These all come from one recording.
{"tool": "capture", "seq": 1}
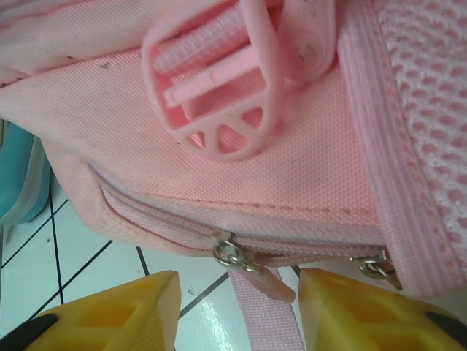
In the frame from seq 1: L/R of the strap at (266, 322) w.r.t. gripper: Right
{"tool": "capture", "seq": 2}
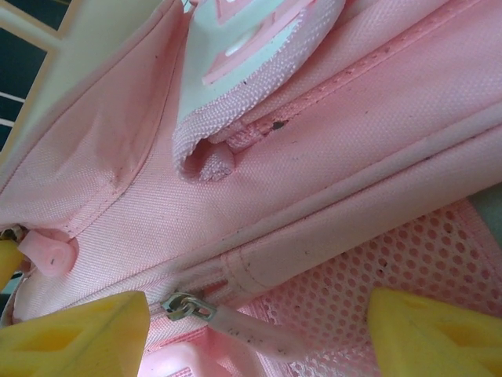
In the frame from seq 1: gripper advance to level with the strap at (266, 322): 4 centimeters
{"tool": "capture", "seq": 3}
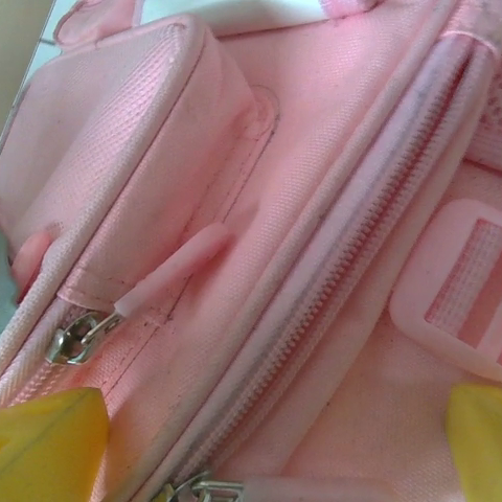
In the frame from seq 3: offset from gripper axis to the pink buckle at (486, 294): Right 5 centimeters, then up 2 centimeters
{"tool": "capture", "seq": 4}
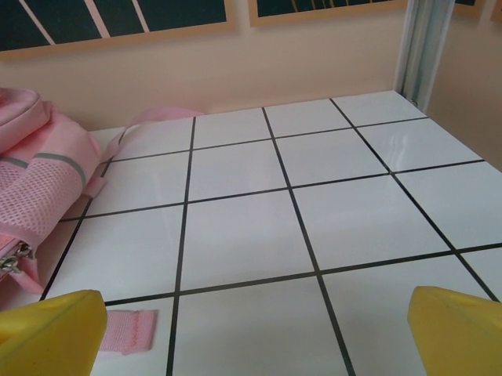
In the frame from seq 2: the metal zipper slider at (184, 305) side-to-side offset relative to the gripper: Left 2 centimeters
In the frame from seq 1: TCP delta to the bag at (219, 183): Left 1 centimeter, then up 4 centimeters, then back 0 centimeters
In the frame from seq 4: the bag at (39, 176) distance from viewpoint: 25 centimeters
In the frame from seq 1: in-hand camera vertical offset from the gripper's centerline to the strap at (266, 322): Down 7 centimeters
